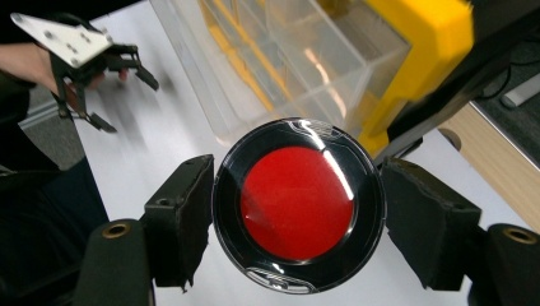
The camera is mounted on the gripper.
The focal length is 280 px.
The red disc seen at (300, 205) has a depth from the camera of 8.2 cm.
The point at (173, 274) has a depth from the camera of 6.7 cm.
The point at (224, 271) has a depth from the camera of 37.2 cm.
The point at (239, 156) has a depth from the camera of 8.6 cm.
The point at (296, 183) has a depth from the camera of 8.3 cm.
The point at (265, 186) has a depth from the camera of 8.3 cm.
